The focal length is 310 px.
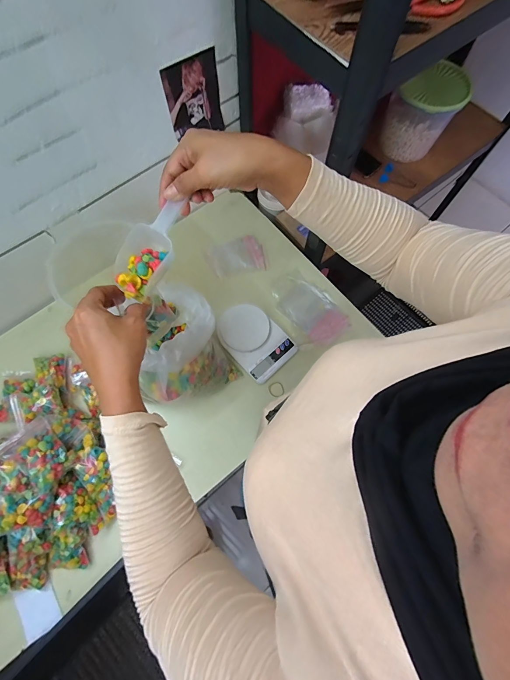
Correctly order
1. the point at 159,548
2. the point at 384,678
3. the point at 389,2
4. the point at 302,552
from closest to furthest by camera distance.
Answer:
the point at 384,678 < the point at 302,552 < the point at 159,548 < the point at 389,2

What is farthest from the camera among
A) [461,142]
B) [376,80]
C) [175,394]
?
[461,142]

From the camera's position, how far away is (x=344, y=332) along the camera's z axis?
740 mm

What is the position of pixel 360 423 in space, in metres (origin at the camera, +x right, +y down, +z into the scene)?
(0.077, 0.061, 0.228)

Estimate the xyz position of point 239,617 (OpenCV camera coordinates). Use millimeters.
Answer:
(-11, 196, 222)

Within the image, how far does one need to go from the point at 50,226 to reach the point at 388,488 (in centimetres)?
75.7

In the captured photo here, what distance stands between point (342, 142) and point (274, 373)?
0.470 meters

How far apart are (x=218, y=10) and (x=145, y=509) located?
0.759 meters

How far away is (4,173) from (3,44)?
0.180 metres

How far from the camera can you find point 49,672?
0.784 m

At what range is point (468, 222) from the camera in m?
1.834

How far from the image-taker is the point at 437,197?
1217 mm

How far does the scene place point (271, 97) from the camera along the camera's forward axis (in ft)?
2.726

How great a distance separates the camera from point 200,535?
0.341 meters

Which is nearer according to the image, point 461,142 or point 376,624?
point 376,624

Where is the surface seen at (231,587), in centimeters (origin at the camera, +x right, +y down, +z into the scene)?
(-2.0, 21.1, 26.7)

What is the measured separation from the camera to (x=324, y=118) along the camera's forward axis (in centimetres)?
78.2

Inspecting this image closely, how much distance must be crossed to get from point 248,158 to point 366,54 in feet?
0.913

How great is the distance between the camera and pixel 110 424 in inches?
12.01

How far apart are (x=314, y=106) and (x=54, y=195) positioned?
2.068 ft

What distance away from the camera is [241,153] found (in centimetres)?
29.7

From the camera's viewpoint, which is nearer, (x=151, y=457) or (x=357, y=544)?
(x=357, y=544)

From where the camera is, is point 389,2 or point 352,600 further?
point 389,2
